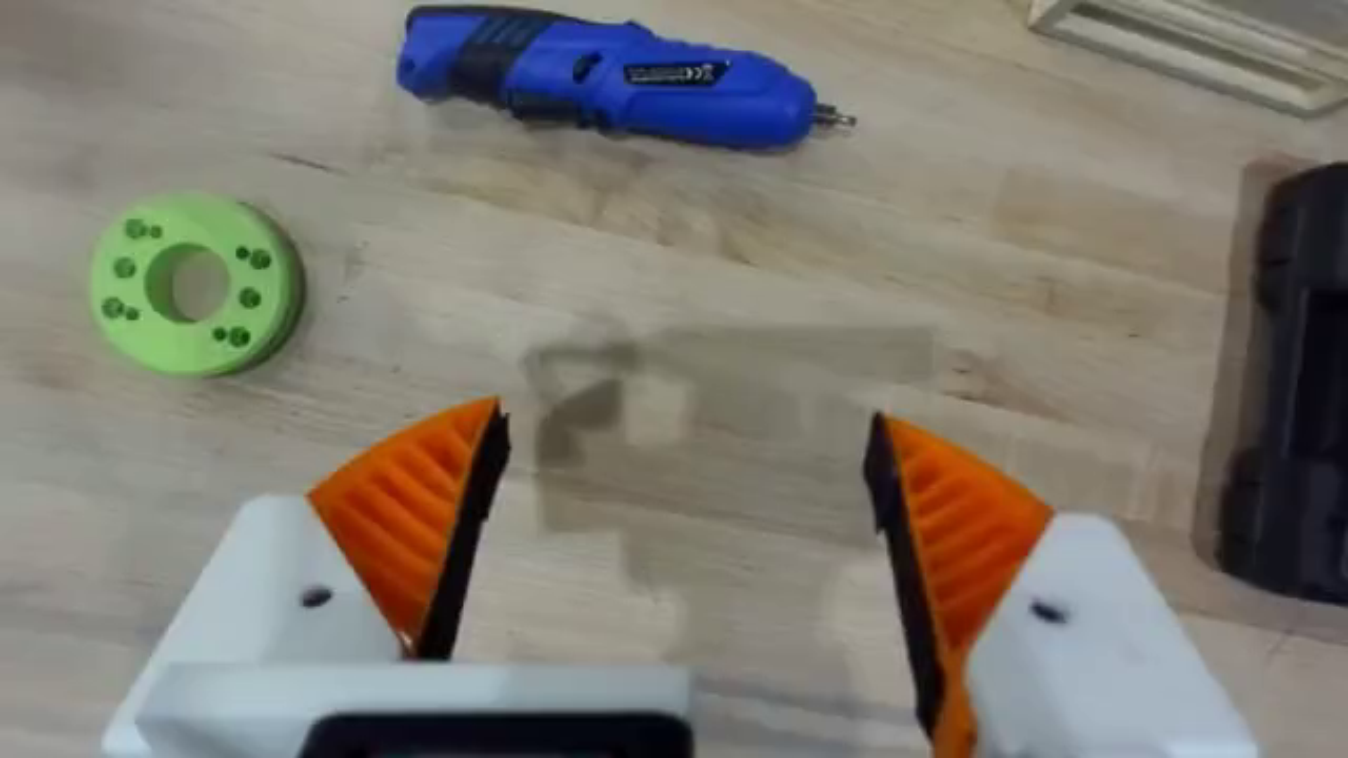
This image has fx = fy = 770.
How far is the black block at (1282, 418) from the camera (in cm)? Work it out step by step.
Physical span ≈ 22.9 cm
Edges: (1282, 184), (1282, 592)
Span in the image = 592 - 184 = 408 px
Depth = focal length · physical span / span in the image = 770 · 22.9 / 408 = 43.2 cm
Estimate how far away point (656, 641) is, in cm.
41.1
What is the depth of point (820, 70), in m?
0.426
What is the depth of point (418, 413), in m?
0.398
